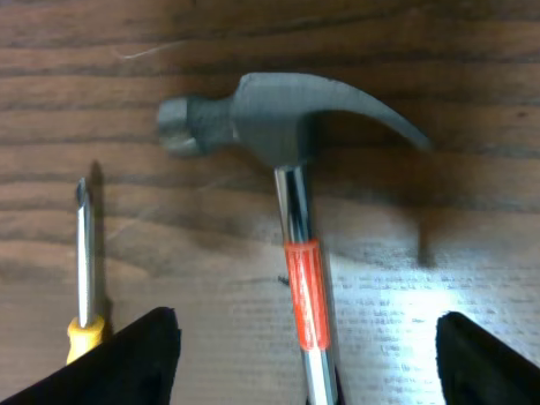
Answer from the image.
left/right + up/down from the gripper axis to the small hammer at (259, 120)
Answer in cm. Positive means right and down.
[-1.1, -4.9]

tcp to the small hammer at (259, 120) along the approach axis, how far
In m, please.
0.018

